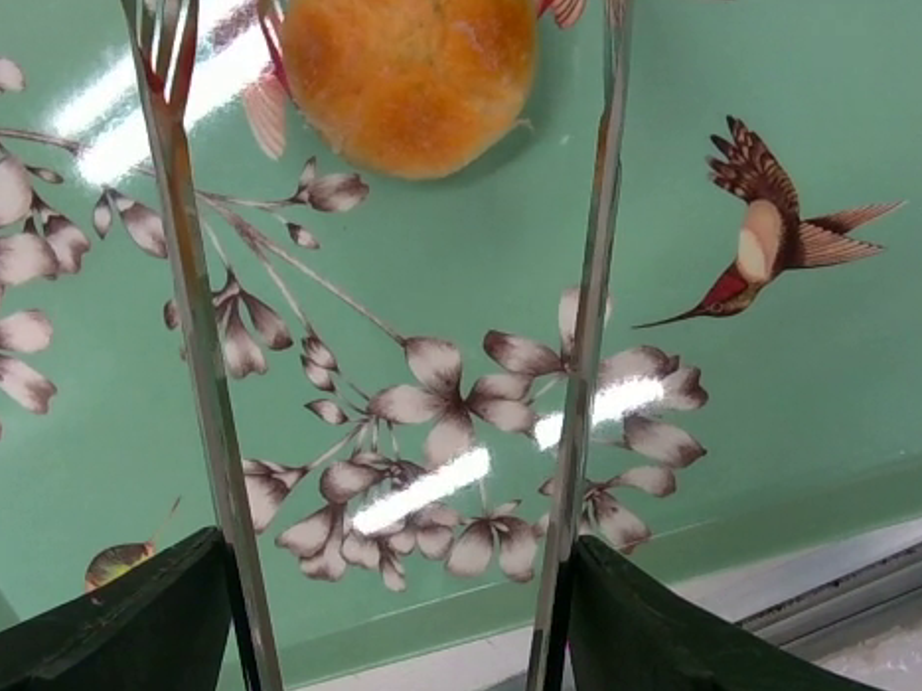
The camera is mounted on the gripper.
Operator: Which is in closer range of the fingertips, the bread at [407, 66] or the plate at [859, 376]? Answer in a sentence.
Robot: Go with the bread.
